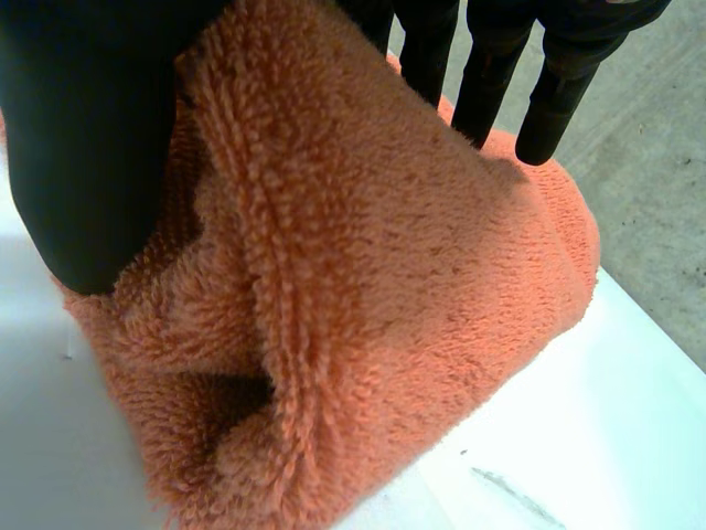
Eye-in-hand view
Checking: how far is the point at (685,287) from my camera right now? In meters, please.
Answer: Around 0.517 meters
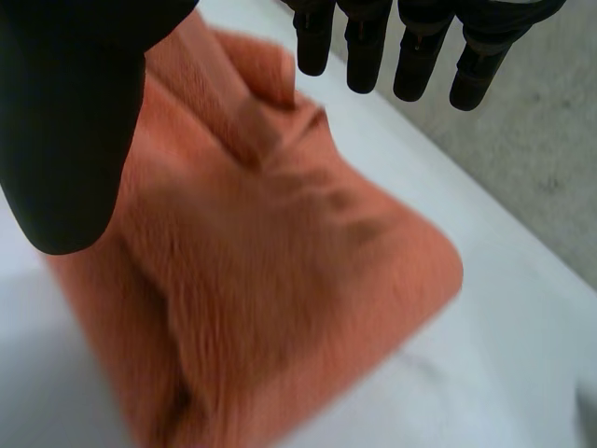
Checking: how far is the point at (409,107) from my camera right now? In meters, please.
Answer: Around 0.686 meters
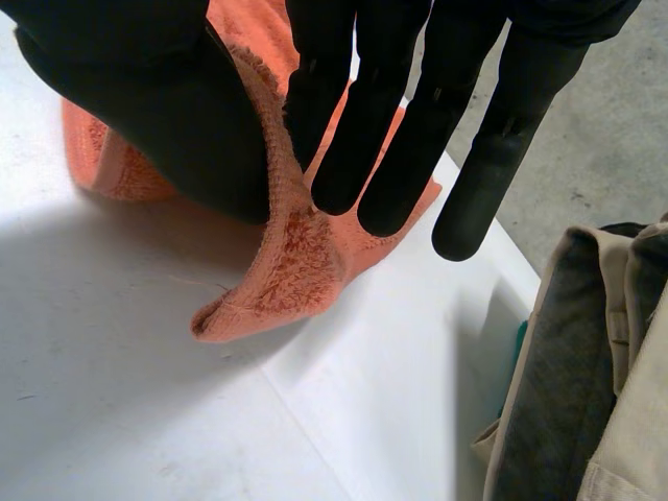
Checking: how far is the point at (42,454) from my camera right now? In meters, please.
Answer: Around 0.106 meters
